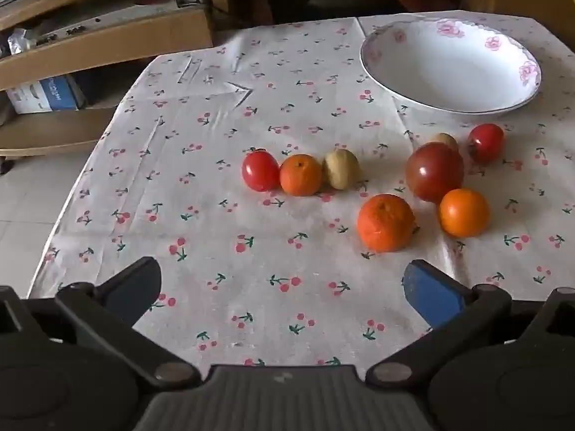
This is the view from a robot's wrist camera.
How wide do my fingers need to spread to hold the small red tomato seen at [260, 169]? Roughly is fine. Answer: About 3 cm.
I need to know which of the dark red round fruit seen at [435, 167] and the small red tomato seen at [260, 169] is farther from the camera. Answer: The small red tomato.
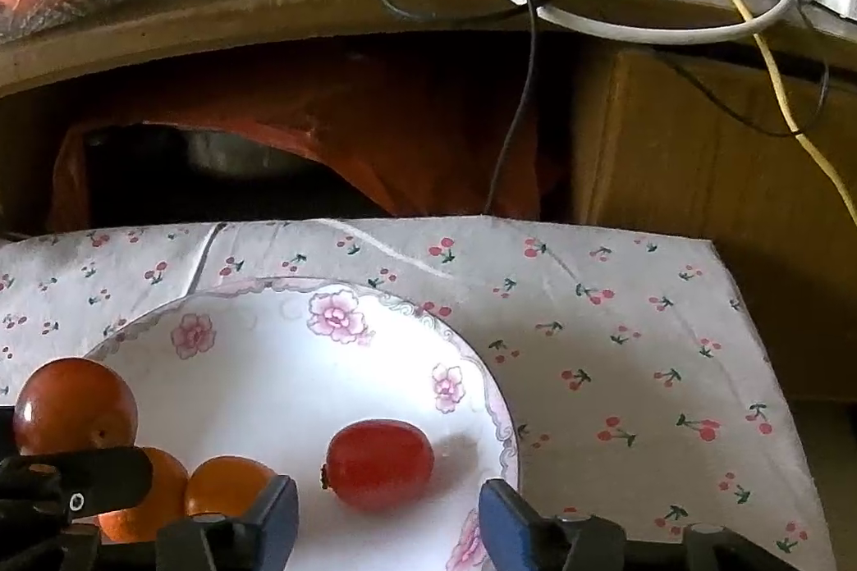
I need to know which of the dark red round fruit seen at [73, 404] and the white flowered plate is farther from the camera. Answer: The white flowered plate.
